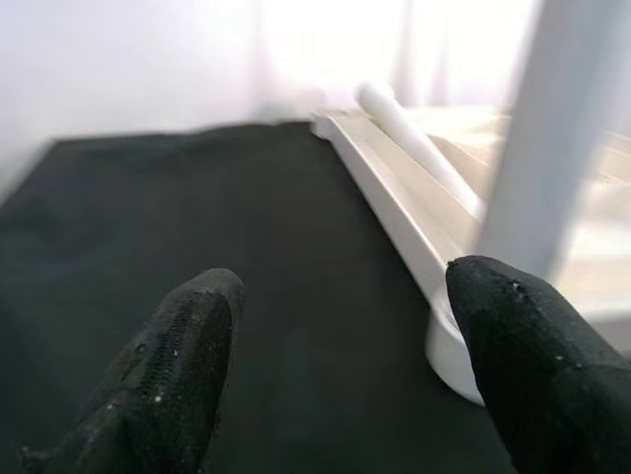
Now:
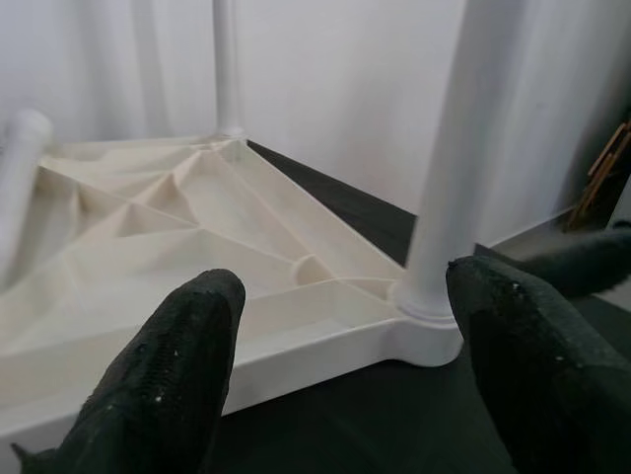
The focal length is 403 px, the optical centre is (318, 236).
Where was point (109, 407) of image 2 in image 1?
on the gripper
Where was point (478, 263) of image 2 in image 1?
on the gripper
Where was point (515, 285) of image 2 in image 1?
on the gripper
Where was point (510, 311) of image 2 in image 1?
on the gripper
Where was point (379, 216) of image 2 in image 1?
out of view
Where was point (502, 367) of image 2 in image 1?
on the gripper
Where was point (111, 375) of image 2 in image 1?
on the gripper
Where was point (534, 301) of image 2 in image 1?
on the gripper
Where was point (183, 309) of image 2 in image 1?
on the gripper
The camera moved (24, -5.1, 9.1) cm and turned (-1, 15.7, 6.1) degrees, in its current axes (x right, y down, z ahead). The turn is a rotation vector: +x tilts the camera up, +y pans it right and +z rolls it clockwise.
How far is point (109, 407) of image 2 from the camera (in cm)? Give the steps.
In image 1: it moves with the camera, so can't triangulate
Depth by eye ≈ 5.6 cm
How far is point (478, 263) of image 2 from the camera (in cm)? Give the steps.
In image 1: it moves with the camera, so can't triangulate
Depth by eye ≈ 8.9 cm
